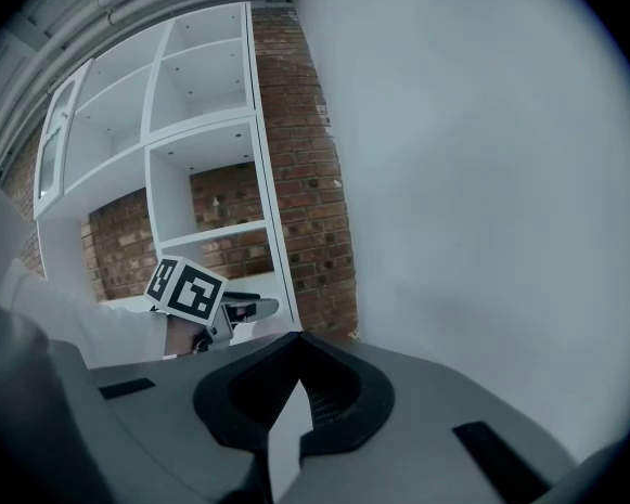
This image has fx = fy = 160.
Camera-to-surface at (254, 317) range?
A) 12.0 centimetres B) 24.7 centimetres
B
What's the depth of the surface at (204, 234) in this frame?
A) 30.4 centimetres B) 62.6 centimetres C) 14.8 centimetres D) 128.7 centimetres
A
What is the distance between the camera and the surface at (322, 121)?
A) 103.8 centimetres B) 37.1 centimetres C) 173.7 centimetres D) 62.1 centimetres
D
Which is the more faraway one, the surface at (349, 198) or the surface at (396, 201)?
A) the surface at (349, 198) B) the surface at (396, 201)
A
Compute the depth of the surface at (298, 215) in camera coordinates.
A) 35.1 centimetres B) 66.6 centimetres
B
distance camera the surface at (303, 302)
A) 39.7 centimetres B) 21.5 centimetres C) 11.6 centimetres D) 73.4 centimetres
D
